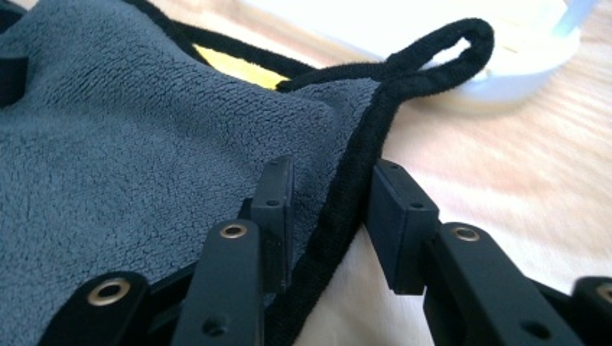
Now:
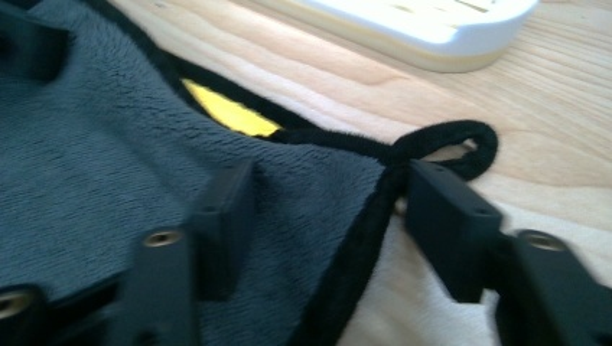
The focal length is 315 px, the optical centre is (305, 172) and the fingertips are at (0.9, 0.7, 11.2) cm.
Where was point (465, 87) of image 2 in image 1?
[491, 133]
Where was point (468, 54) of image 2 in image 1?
[497, 100]
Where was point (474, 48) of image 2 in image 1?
[504, 95]
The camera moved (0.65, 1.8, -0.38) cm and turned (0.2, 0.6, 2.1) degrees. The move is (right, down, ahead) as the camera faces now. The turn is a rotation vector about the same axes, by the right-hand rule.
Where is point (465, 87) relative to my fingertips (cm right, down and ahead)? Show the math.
Match in image 1: (491, 133)
Lens distortion: small
Without the rotation = (491, 133) rotated by (-0.2, -0.6, -2.1) degrees = (485, 128)
Disparity in y = 128 - 87 = 41 px
Pixels from centre = 128 - 172 = -44 px
Depth = (focal length * move down - pixels from centre * move ahead) / disparity = (315 * 1.8 - (-44) * (-0.38)) / 41 = (567 - 16.72) / 41 = 550.28 / 41 = 13.4 cm
Right of the camera = (x - centre x) * depth / focal length = (465 - 305) * 13.4 / 315 = 6.8 cm
Down from the camera = (y - centre y) * depth / focal length = (87 - 172) * 13.4 / 315 = -3.6 cm
Offset = (right, down, depth) - fingertips = (6.8, -3.6, 13.4) - (0.9, 0.7, 11.2) = (5.9, -4.3, 2.2) cm
Between the fingers? no
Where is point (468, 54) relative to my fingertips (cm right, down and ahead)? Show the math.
Match in image 1: (497, 100)
Lens distortion: small
Without the rotation = (497, 100) rotated by (-0.2, -0.6, -2.1) degrees = (490, 95)
Disparity in y = 95 - 54 = 41 px
Pixels from centre = 95 - 172 = -77 px
Depth = (focal length * move down - pixels from centre * move ahead) / disparity = (315 * 1.8 - (-77) * (-0.38)) / 41 = (567 - 29.26) / 41 = 537.74 / 41 = 13.1 cm
Right of the camera = (x - centre x) * depth / focal length = (468 - 305) * 13.1 / 315 = 6.8 cm
Down from the camera = (y - centre y) * depth / focal length = (54 - 172) * 13.1 / 315 = -4.9 cm
Offset = (right, down, depth) - fingertips = (6.8, -4.9, 13.1) - (0.9, 0.7, 11.2) = (5.9, -5.6, 1.9) cm
Between the fingers? no
